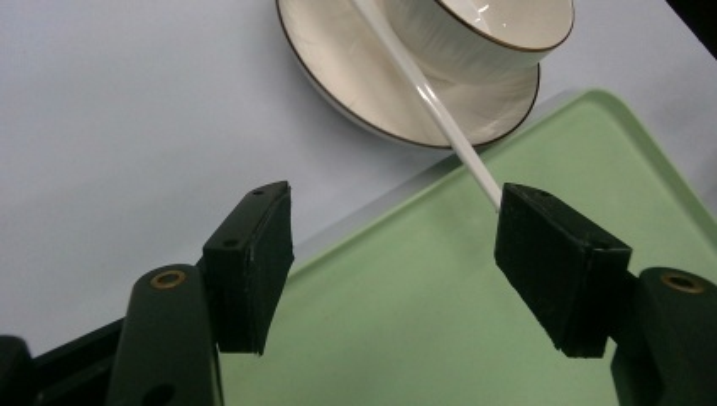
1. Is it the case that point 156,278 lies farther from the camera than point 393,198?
no
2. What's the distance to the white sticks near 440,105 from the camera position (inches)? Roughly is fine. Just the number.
8
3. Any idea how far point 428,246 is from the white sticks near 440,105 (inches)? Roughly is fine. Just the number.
3
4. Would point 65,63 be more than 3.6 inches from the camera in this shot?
yes
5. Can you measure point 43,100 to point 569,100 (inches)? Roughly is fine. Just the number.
13
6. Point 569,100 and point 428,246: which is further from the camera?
point 569,100
